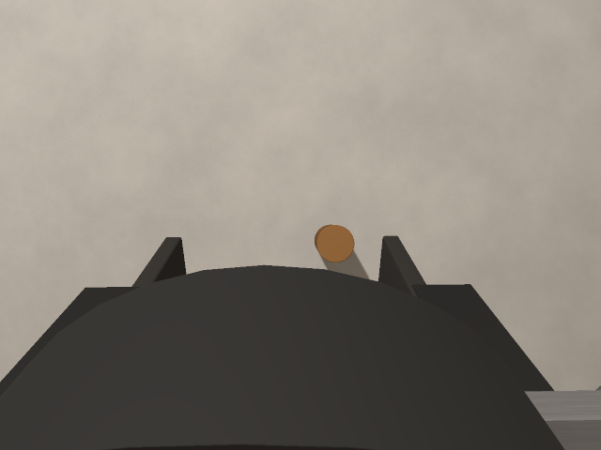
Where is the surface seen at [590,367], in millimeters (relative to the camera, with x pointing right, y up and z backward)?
(215, -106, -286)

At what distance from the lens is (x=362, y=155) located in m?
0.29

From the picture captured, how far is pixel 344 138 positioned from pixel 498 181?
0.12m

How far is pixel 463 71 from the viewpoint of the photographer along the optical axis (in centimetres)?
28.5

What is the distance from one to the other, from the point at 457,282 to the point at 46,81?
1.116 feet

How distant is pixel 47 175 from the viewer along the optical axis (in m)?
0.29

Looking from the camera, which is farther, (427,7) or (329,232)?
(427,7)

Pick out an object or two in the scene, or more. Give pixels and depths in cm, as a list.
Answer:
- cylinder [334,243]: 24.1 cm

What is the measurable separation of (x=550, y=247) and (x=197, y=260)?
26.2 centimetres

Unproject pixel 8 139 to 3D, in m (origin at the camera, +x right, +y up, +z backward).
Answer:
(-0.217, 0.064, -0.286)

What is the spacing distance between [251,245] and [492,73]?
21.9 cm

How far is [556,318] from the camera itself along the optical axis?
28.6 cm

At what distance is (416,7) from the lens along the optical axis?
0.28 meters

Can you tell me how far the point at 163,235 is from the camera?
0.940ft

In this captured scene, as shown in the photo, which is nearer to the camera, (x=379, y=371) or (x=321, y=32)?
(x=379, y=371)

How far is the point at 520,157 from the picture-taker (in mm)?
285

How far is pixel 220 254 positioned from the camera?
286 millimetres

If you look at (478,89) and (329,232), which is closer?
(329,232)
